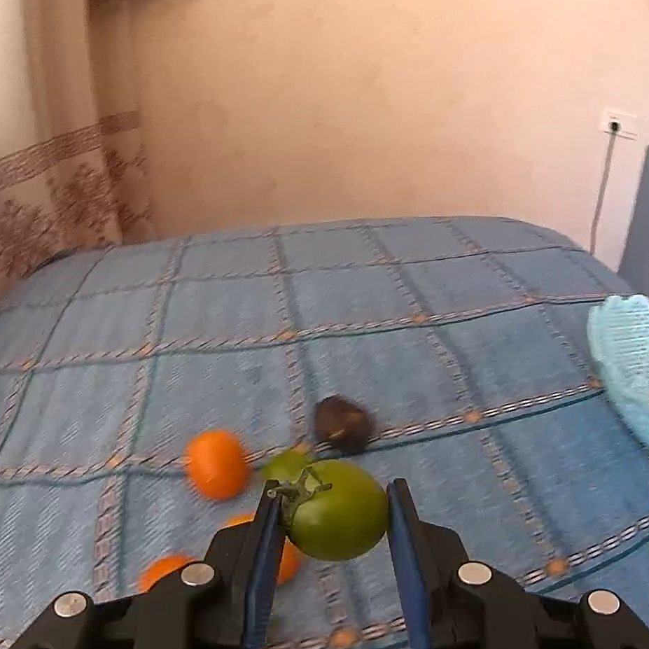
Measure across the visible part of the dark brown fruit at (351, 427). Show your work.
Actual size ≈ 4.2 cm
Opposite edges: (313, 414), (375, 435)
Apparent size = √((375 − 313)² + (435 − 414)²) = 65 px
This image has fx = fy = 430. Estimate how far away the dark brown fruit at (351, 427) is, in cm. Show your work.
Distance from the camera = focal length × actual size / apparent size = 430 × 4.2 / 65 = 27.8 cm
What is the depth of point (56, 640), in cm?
5.0
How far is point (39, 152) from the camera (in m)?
0.46
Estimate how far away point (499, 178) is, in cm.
119.3
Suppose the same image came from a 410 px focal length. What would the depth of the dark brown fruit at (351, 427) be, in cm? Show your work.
Distance from the camera = focal length × actual size / apparent size = 410 × 4.2 / 65 = 26.5 cm
